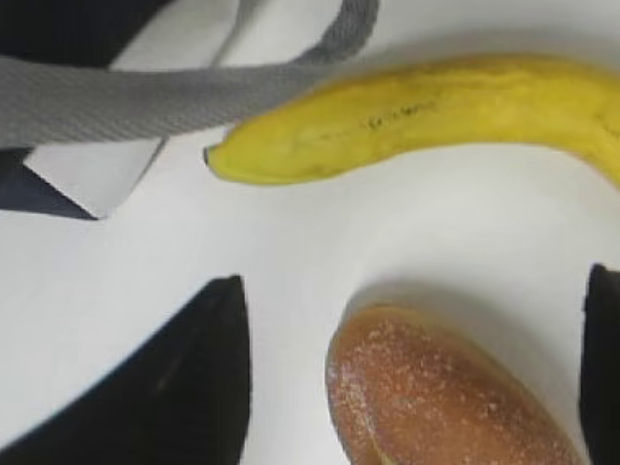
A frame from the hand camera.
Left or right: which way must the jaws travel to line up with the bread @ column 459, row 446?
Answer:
right
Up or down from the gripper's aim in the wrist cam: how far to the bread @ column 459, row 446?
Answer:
119 millimeters down
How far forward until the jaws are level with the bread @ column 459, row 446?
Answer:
101 millimeters
